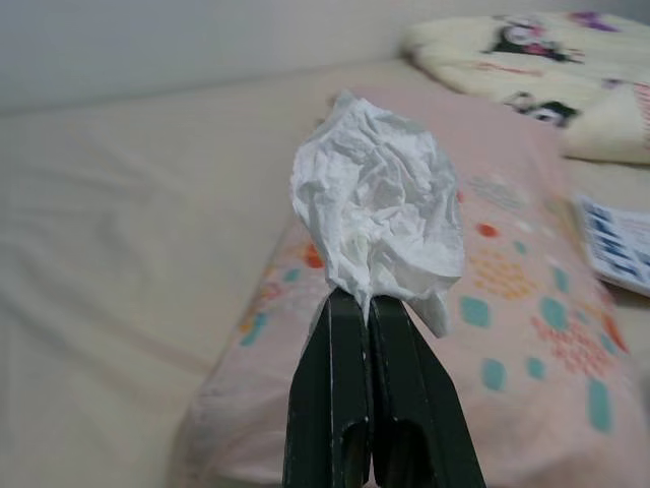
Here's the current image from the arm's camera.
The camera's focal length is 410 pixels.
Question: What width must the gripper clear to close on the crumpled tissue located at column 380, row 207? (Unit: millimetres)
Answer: About 53 mm

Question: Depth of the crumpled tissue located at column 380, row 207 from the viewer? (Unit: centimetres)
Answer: About 12 cm

